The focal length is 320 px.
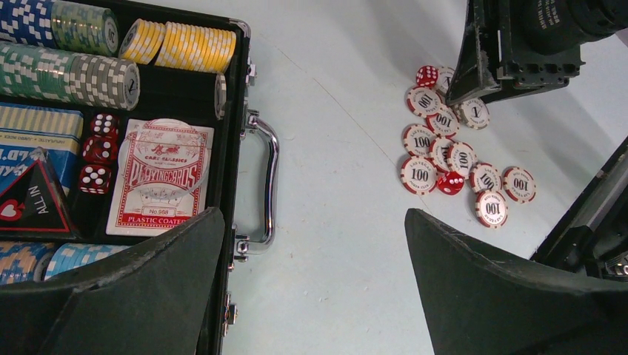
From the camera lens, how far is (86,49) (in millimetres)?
247

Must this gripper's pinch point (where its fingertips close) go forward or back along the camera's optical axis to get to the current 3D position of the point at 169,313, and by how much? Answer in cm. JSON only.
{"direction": "back", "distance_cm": 5.4}

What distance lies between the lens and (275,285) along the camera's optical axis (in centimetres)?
26.2

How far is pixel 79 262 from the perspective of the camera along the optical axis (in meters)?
0.196

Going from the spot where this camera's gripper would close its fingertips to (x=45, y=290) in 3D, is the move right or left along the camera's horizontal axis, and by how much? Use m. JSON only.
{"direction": "left", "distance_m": 0.044}

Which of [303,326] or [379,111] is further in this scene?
[379,111]

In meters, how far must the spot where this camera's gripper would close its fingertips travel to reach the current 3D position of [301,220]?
0.135

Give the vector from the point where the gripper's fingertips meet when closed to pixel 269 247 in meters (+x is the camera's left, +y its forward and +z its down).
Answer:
(0.036, 0.117, 0.040)

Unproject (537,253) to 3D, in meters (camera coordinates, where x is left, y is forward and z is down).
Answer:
(-0.230, 0.328, 0.078)

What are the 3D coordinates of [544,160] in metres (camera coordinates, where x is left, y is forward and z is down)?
(-0.264, 0.365, -0.021)

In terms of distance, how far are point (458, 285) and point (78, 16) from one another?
30.9 centimetres

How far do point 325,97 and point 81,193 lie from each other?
22.3 centimetres

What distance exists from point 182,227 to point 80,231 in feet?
0.497

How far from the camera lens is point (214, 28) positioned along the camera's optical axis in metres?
0.281

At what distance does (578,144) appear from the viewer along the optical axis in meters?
0.383

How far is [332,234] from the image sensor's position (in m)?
0.285

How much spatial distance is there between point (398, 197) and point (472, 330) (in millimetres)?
228

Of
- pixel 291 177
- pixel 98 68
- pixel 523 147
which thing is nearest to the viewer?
pixel 98 68

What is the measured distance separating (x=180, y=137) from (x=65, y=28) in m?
0.117

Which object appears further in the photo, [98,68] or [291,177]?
[291,177]

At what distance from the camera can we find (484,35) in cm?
27.2

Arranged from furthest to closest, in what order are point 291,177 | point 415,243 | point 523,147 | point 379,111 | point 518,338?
point 523,147 > point 379,111 > point 291,177 > point 415,243 > point 518,338

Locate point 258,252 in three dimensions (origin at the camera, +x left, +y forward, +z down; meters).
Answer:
(0.047, 0.259, 0.060)

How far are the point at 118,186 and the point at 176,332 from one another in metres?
0.170

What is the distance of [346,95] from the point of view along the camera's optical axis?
0.329 metres

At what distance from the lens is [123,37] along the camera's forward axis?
27.7cm

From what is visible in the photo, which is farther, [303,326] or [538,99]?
[538,99]
